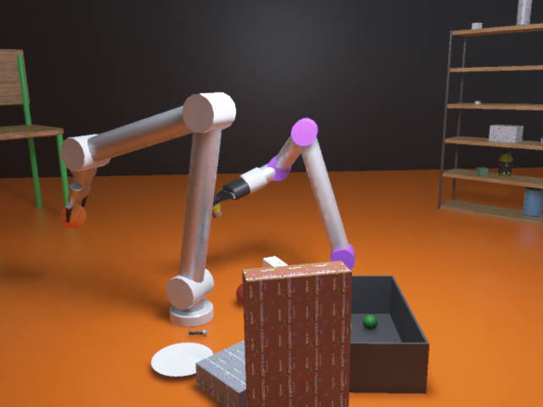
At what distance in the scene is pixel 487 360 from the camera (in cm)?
120.9

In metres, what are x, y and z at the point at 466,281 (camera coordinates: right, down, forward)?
(0.652, 0.263, 1.673)

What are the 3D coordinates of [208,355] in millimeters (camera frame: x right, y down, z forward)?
(-156, 375, 1219)

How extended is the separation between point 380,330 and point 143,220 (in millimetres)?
1488

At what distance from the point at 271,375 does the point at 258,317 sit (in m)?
0.122

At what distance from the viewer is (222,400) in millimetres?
1052

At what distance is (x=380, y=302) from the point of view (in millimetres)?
1440

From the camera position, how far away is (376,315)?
1.437 m

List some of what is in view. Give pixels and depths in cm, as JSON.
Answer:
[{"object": "plate", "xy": [180, 359], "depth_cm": 122.4}]

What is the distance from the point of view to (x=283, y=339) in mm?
910

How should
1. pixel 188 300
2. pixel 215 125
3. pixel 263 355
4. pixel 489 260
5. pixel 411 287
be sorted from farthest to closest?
pixel 489 260 → pixel 411 287 → pixel 188 300 → pixel 215 125 → pixel 263 355

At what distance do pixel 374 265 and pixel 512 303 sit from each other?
48.0cm

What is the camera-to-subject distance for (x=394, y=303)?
1.385m

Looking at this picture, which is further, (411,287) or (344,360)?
(411,287)

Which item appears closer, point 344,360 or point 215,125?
point 344,360

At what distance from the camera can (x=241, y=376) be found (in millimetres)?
1054

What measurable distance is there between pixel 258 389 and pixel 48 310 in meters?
0.874

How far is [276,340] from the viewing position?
0.907 meters
